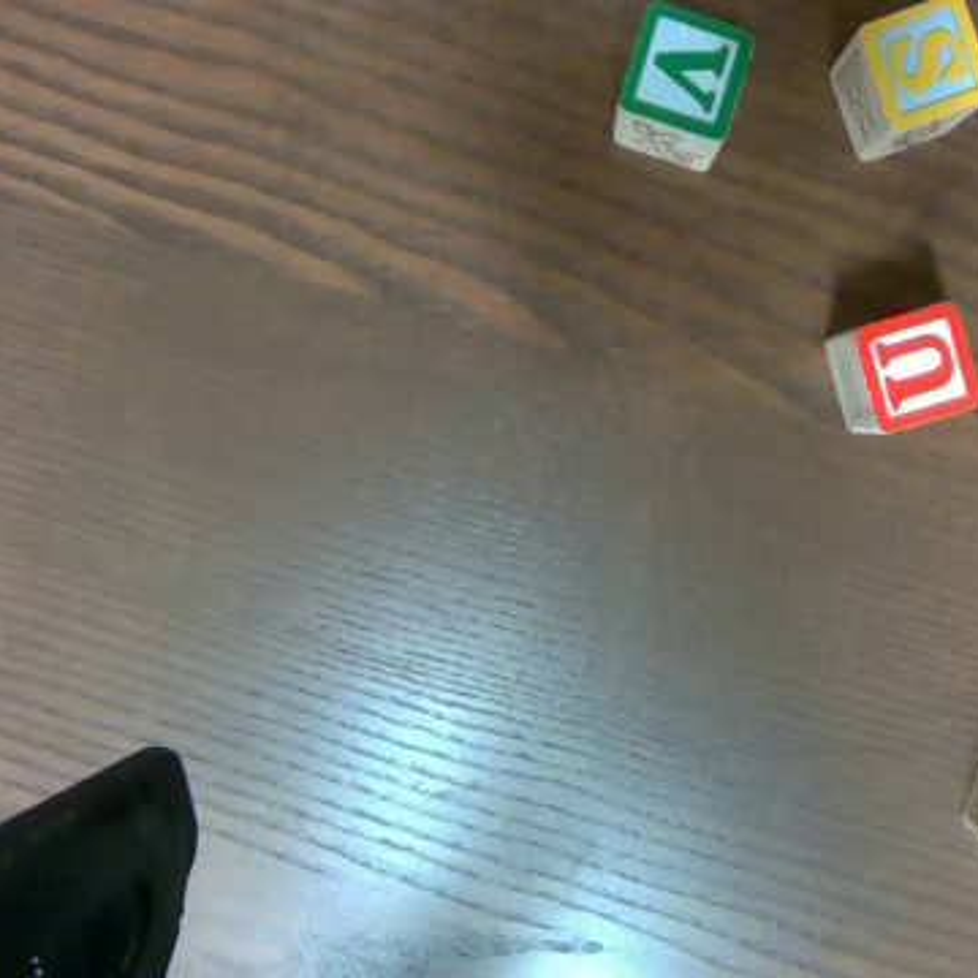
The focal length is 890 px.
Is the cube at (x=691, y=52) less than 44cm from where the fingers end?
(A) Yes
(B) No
A
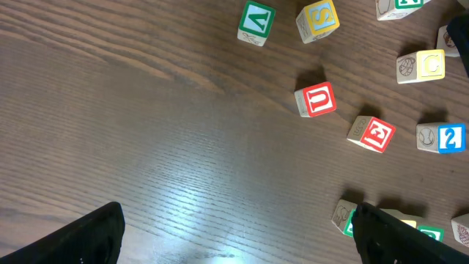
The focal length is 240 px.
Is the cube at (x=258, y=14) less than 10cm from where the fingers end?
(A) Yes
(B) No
B
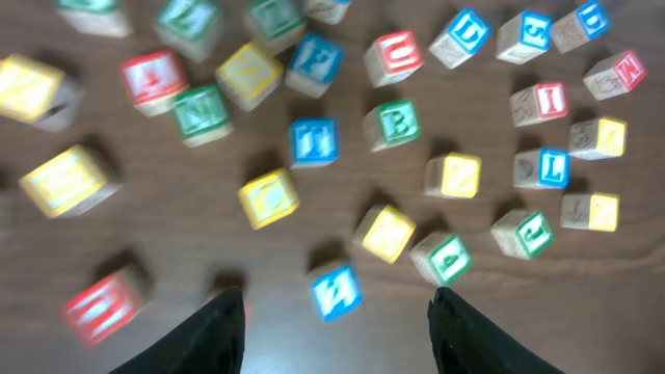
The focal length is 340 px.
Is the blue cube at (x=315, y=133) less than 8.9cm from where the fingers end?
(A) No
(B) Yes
A
